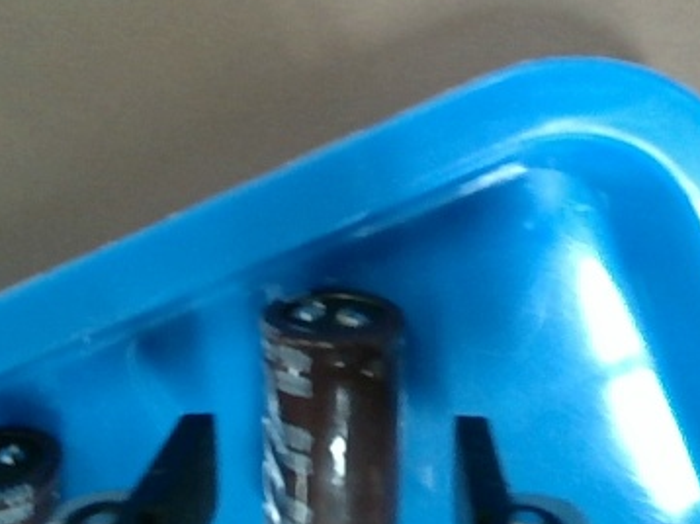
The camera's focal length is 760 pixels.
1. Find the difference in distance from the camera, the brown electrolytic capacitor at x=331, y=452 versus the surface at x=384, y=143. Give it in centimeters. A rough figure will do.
3
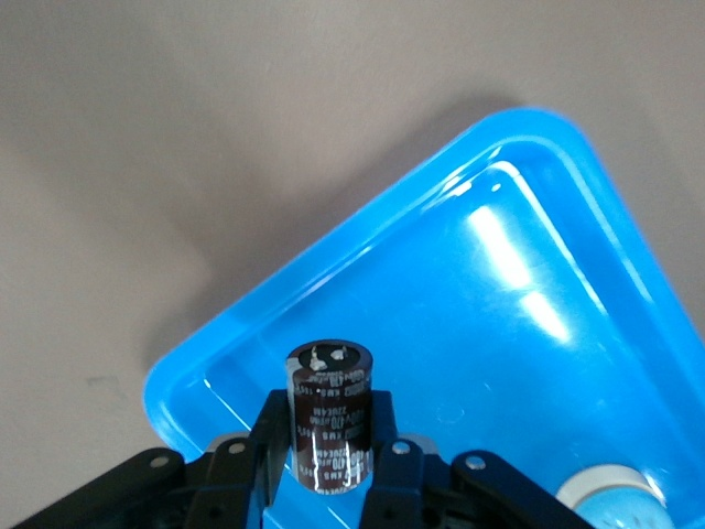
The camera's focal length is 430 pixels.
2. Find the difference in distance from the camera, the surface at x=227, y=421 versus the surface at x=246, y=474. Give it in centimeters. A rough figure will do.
16
